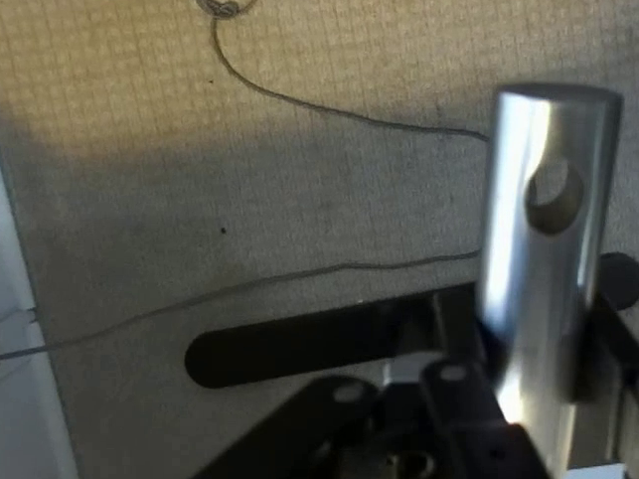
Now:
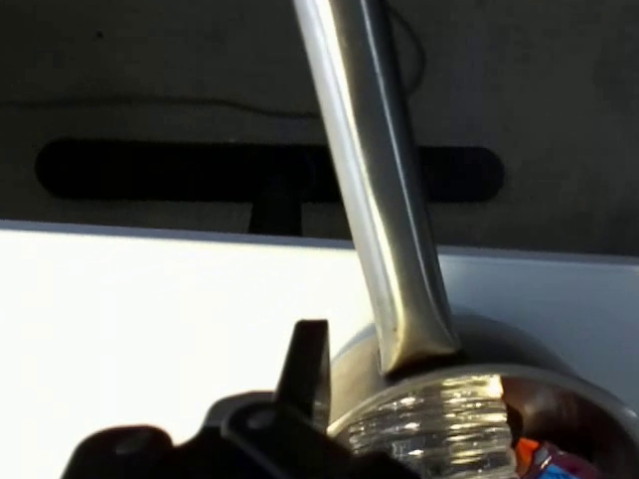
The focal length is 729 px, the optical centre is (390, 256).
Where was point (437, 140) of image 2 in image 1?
hidden
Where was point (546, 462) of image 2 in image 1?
out of view
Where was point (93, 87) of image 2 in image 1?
[225, 280]
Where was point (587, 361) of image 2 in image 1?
out of view
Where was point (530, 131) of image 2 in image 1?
out of view
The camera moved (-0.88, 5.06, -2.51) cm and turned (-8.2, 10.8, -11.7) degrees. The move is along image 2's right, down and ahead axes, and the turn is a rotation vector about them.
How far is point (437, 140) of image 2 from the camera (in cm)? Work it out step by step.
Match in image 1: hidden, so can't triangulate
Depth ≈ 106.5 cm
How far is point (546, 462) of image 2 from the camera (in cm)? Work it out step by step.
Match in image 1: out of view, so can't triangulate
Depth ≈ 29.9 cm
